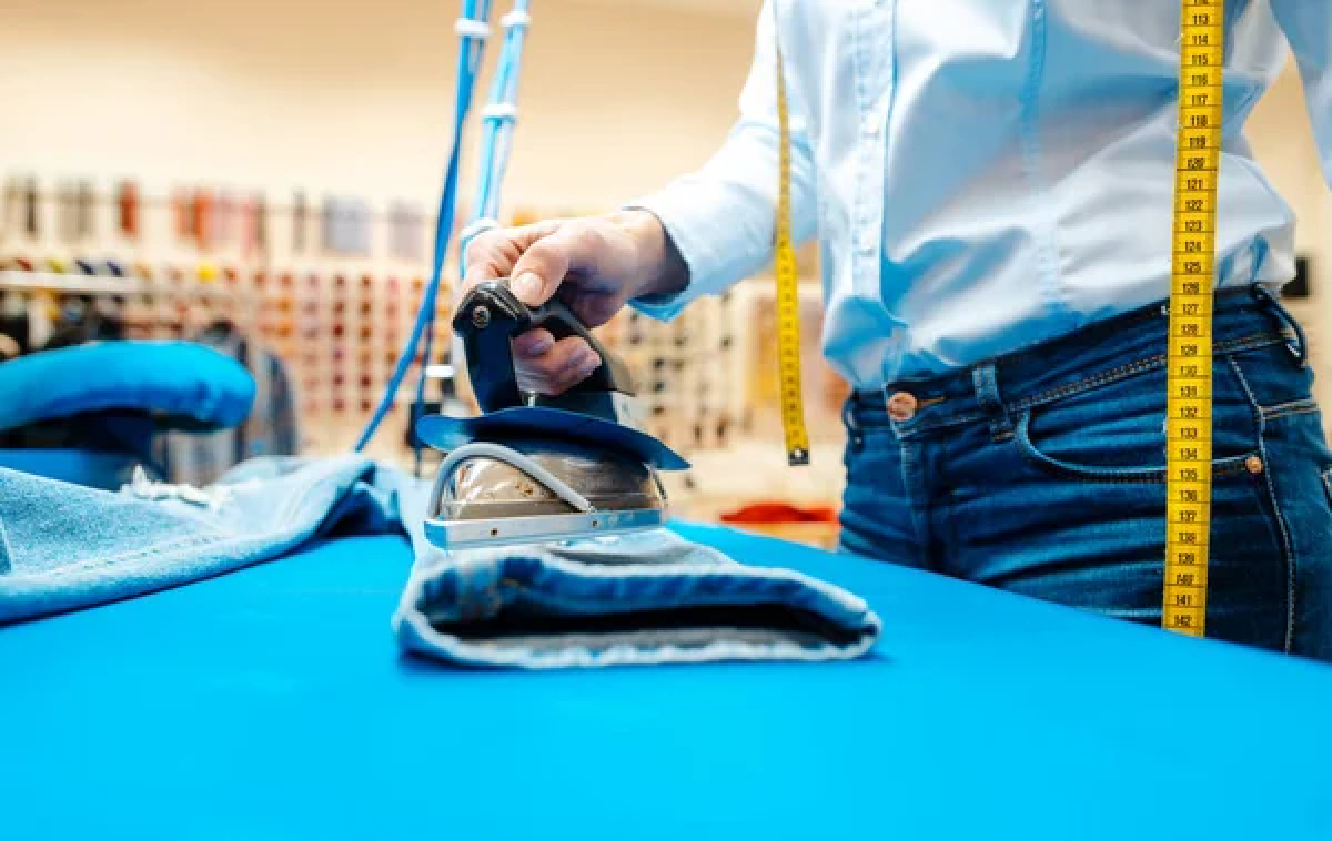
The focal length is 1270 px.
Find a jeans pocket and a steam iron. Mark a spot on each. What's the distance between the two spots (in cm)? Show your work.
Jeans pocket: at (1133, 429), depth ≈ 54.7 cm
Steam iron: at (540, 442), depth ≈ 52.2 cm
Difference in the image plane ≈ 25.2 cm
Depth difference = 54.7 - 52.2 = 2.5 cm
Distance = √(difference in the image plane² + depth difference²) = √(25.2² + 2.5²) = 25.3 cm
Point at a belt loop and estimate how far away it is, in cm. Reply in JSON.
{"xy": [1288, 320], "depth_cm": 55.3}
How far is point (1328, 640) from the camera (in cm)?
55.2
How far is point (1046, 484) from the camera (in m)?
0.570
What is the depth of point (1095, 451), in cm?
55.6
